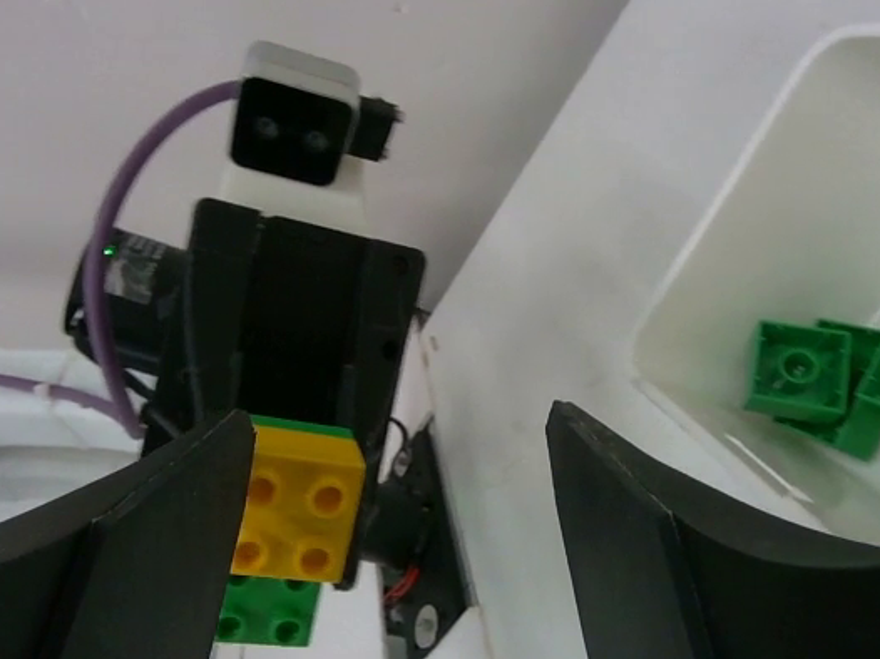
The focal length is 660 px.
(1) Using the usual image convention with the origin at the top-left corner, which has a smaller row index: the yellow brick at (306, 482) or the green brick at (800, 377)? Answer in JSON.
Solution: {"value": "the green brick"}
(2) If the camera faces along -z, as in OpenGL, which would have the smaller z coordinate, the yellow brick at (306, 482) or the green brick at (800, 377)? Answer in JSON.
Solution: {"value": "the green brick"}
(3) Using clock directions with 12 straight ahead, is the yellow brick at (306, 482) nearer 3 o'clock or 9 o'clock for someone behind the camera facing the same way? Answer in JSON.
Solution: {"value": "9 o'clock"}
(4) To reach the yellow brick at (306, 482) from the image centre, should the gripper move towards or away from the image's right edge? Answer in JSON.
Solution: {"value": "away from"}
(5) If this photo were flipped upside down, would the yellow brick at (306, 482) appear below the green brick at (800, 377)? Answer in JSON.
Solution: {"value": "no"}
